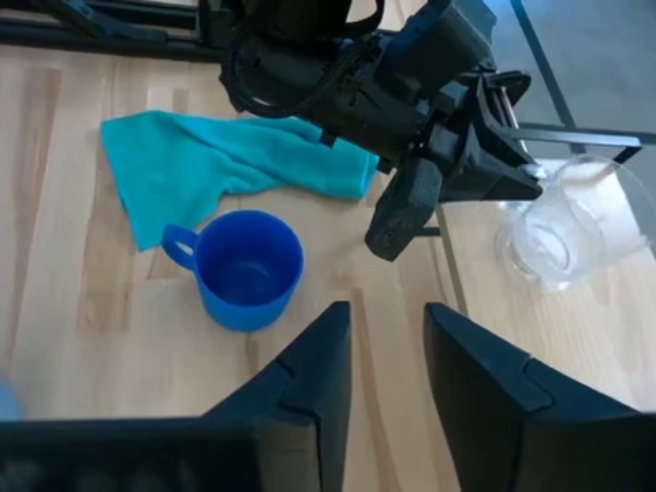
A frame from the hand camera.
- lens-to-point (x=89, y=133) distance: 47.8cm
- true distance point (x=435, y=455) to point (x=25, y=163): 48.3cm
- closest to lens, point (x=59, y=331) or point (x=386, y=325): point (x=59, y=331)
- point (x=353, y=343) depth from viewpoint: 43.8cm
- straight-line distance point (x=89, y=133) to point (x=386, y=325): 36.7cm
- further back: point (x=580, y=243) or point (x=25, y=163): point (x=25, y=163)
